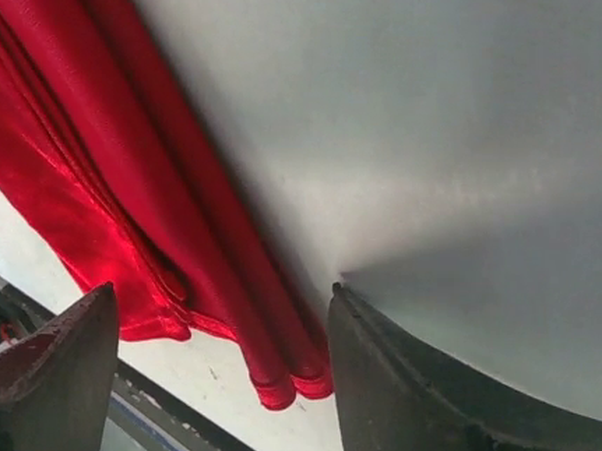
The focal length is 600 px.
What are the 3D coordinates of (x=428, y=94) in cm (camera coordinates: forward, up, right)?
(9.8, 2.1, 2.0)

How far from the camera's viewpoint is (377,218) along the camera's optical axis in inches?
4.90

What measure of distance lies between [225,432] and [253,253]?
0.633 feet

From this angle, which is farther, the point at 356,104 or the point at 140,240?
the point at 140,240

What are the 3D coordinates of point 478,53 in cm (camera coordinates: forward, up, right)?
(8.8, 2.4, 2.5)

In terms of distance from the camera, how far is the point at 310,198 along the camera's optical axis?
13.5 cm

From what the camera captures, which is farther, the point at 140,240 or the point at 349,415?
the point at 140,240

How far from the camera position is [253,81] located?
12.3 centimetres

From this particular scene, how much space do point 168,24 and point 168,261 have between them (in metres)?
0.08

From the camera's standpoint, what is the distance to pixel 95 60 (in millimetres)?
131

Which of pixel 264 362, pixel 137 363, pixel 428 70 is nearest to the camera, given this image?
pixel 428 70

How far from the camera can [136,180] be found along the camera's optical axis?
0.473ft

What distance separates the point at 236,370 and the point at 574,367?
0.481 feet

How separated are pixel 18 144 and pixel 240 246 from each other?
107mm

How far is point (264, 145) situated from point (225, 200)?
0.02m

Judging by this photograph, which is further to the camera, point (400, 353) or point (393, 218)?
point (393, 218)

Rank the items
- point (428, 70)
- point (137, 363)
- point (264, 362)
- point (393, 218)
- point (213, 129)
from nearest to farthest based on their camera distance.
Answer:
point (428, 70) < point (393, 218) < point (213, 129) < point (264, 362) < point (137, 363)

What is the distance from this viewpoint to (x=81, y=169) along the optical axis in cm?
17.8

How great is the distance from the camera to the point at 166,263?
0.19 meters

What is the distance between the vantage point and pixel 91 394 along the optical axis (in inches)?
4.38

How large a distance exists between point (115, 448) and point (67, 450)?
0.64 metres

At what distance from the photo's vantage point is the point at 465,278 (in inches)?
4.67

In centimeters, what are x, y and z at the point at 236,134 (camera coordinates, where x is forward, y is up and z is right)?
(13.8, 2.1, -1.5)
